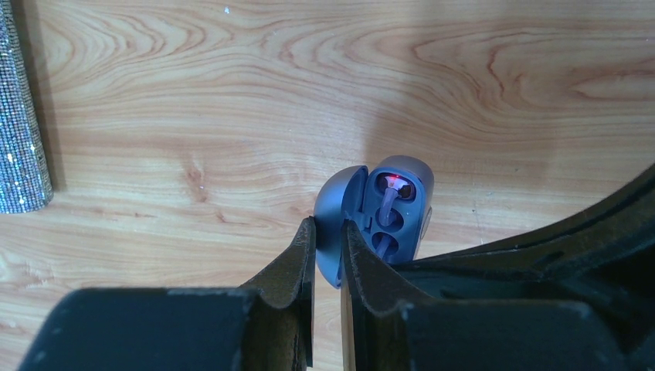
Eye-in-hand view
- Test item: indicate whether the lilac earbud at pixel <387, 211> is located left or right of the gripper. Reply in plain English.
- Hmm, right.
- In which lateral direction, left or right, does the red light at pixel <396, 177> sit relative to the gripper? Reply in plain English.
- Right, that's it.
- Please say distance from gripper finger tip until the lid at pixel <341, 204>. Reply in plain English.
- Distance is 0.8 in.
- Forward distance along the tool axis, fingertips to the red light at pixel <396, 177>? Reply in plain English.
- Estimated 0.4 in.
